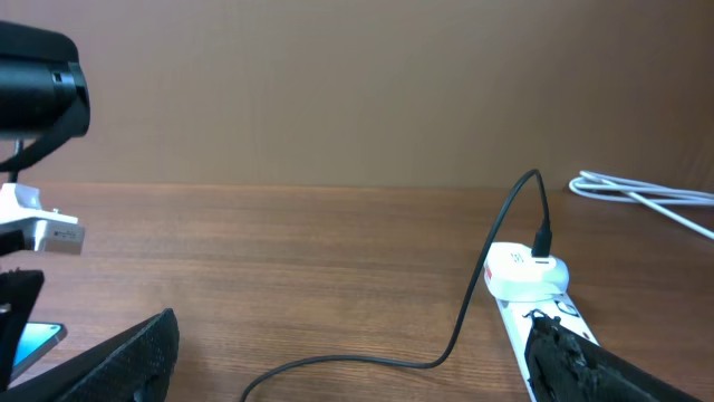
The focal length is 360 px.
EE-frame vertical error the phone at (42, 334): 15 centimetres down
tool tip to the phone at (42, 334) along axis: 15 centimetres
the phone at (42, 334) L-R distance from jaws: 25 centimetres left
